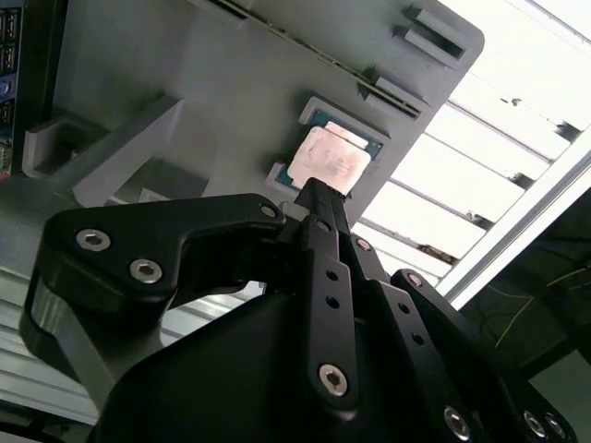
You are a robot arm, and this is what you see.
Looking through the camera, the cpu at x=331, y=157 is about 228mm away.
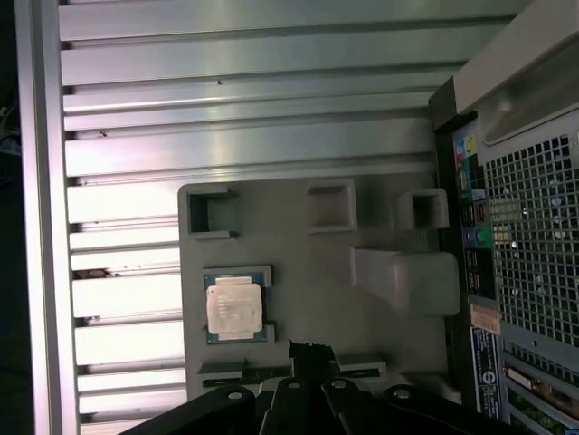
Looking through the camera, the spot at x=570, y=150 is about 178mm away.
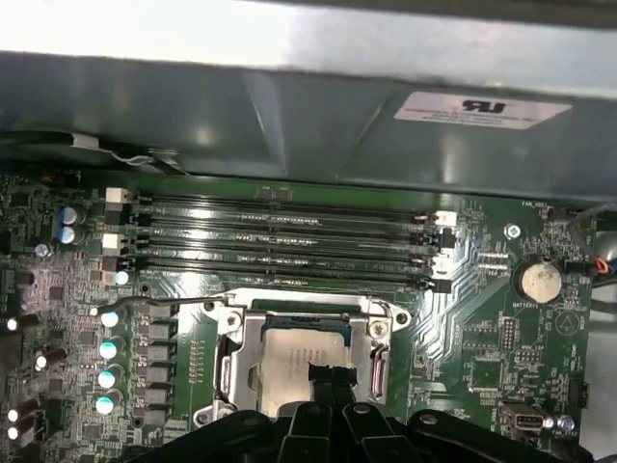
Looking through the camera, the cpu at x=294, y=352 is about 182mm away.
